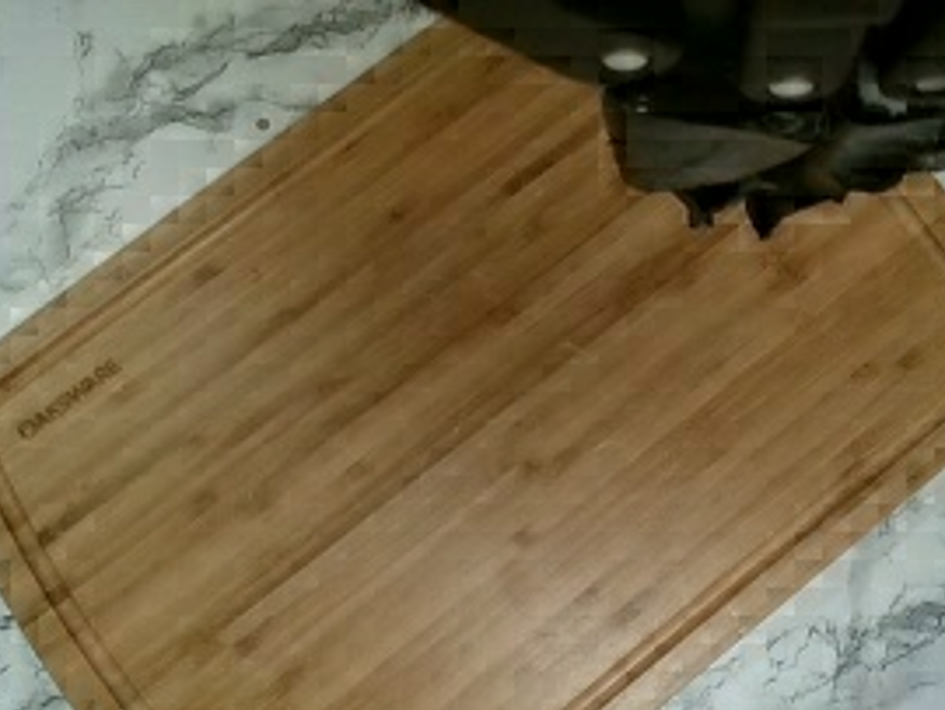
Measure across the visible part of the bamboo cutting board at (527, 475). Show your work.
Real span ~ 29.2 cm
Opposite edges: (276, 141), (684, 684)
Apparent span = sqrt((684 - 276)**2 + (684 - 141)**2) = 679 px
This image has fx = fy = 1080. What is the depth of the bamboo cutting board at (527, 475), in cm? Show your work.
Distance = focal length * real span / apparent span = 1080 * 29.2 / 679 = 46.4 cm
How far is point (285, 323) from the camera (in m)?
0.46
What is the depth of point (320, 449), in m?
0.45
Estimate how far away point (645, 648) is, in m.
0.44
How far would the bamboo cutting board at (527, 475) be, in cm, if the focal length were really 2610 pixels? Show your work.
Distance = focal length * real span / apparent span = 2610 * 29.2 / 679 = 112.2 cm
